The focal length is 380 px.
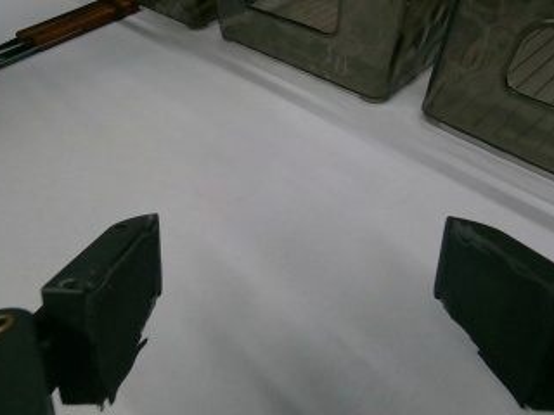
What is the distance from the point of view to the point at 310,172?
0.189 m

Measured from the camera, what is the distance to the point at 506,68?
16.7cm

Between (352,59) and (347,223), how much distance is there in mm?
106

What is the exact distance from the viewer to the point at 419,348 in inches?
5.13

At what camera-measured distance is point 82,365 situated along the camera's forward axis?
62mm

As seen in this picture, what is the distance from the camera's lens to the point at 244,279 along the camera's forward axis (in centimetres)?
15.1

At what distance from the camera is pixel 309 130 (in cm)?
21.1

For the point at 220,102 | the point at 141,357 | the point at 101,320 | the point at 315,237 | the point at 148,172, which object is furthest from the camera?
the point at 220,102

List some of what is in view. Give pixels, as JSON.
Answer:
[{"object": "bins", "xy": [534, 95]}]

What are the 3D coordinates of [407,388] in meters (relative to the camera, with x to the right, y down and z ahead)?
(0.042, 0.058, 0.122)

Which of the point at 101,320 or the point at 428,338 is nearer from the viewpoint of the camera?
the point at 101,320

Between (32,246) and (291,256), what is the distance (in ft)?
0.390

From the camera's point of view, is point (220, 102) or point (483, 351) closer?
point (483, 351)

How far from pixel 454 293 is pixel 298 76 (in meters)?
0.192

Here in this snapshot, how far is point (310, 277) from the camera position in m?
0.150

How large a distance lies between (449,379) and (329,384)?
3.8 cm

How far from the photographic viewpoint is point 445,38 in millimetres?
179

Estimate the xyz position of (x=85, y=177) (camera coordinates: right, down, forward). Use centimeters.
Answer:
(-10.2, -1.6, 19.6)
